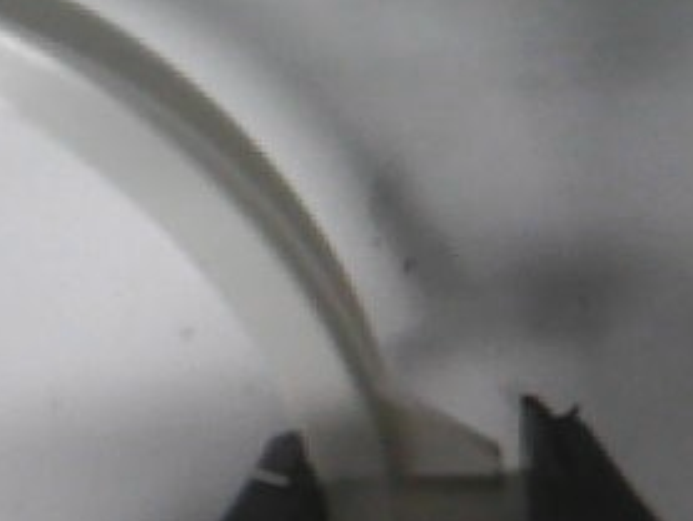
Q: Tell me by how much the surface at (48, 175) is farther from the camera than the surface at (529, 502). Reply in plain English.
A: Something like 2 inches.
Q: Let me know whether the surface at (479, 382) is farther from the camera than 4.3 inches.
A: Yes.
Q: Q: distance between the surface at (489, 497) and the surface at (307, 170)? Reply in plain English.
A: Approximately 2 inches.
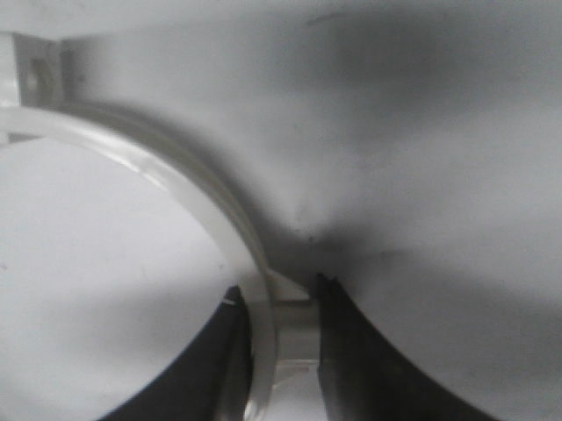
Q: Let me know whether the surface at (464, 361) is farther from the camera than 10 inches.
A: No.
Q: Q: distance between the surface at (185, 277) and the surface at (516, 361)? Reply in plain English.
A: Approximately 4 inches.
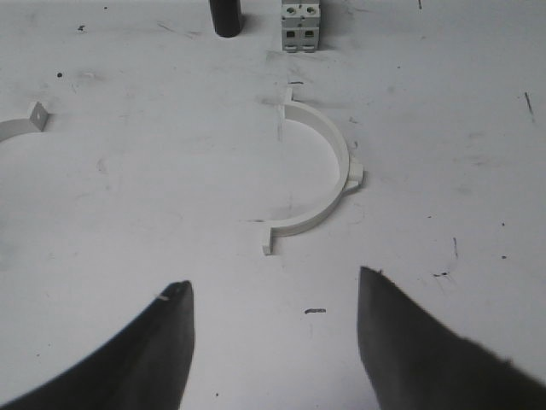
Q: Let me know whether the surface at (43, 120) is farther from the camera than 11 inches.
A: Yes.
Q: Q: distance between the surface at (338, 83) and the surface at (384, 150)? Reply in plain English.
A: Approximately 3 inches.
